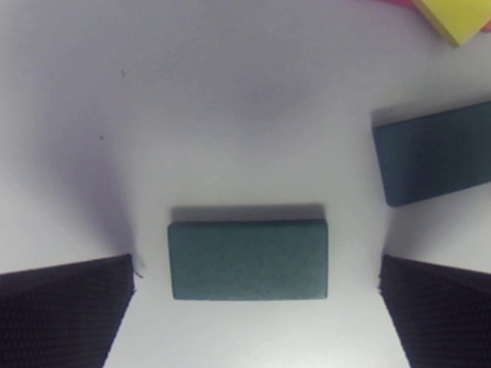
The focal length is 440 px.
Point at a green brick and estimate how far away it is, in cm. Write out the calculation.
Location: (248, 259)
Edge pixels: (169, 259), (327, 259)
Size in the image = 327 - 169 = 158 px
Actual size ≈ 4.1 cm
Distance = focal length × actual size / size in the image = 440 × 4.1 / 158 = 11.4 cm
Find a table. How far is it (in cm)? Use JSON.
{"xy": [203, 24], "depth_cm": 11.3}
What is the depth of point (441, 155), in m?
0.107
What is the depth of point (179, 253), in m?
0.112
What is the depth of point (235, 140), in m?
0.115
